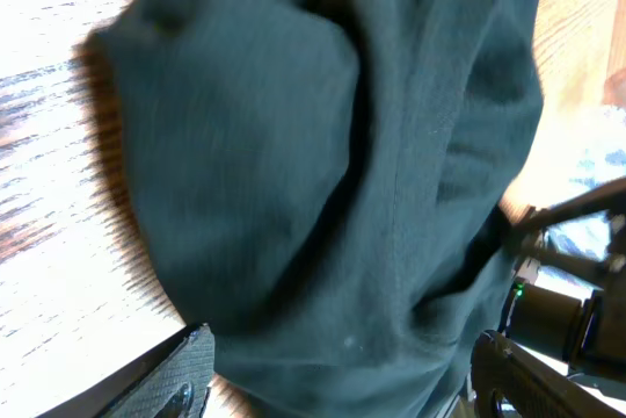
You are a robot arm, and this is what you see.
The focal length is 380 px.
Moving straight along its axis, the tool tip reaches the level of the black garment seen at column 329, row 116 after 0.06 m.
To face the black garment head-on, the arm should shift in its camera frame up.
